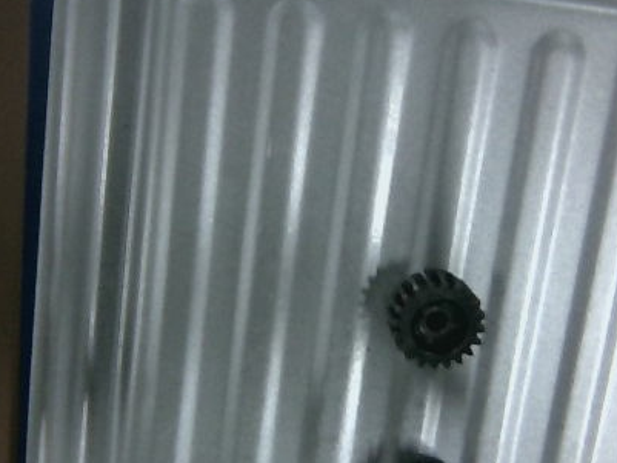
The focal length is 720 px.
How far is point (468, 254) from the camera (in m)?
0.170
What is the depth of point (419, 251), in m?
0.170
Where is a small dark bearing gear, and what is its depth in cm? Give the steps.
Pixel: (436, 316)
Edge pixels: (436, 269), (436, 365)
Size in the image = 365 − 269 = 96 px
Actual size ≈ 2.2 cm
Depth = focal length × actual size / size in the image = 720 × 2.2 / 96 = 16.5 cm
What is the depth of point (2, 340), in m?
0.176
